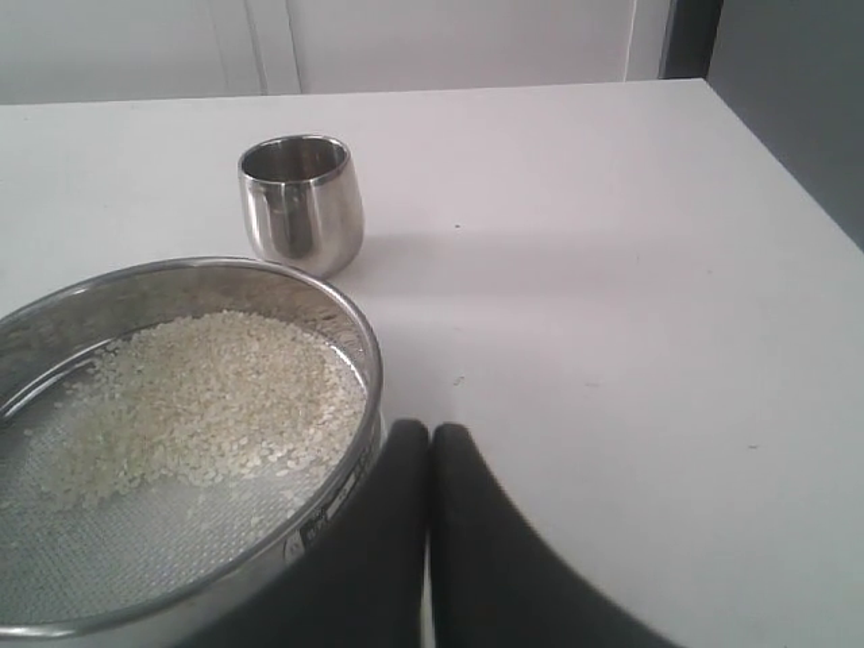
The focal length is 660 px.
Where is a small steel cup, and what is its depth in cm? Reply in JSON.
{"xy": [313, 216], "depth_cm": 39.9}
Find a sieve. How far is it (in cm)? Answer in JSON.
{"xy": [137, 570], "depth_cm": 27.1}
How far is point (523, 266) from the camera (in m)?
0.440
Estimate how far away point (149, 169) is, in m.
0.587
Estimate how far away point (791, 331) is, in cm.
37.7
